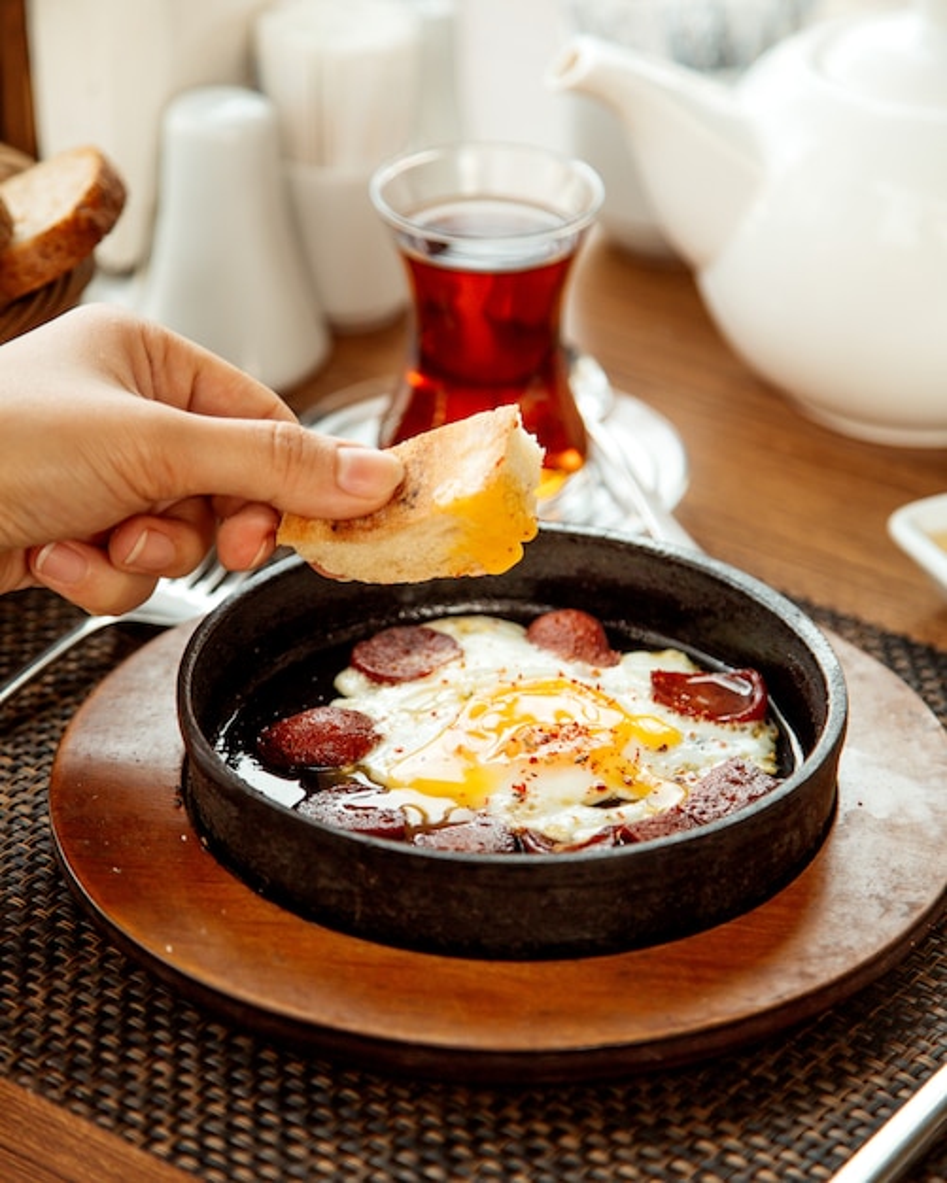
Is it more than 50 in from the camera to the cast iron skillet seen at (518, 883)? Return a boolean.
false
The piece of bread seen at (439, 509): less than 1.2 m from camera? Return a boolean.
true
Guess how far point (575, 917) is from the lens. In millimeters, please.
571 mm
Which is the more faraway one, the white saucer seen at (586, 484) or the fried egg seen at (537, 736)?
the white saucer
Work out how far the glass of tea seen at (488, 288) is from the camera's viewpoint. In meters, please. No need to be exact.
0.76 m
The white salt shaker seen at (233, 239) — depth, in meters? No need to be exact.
0.87 m
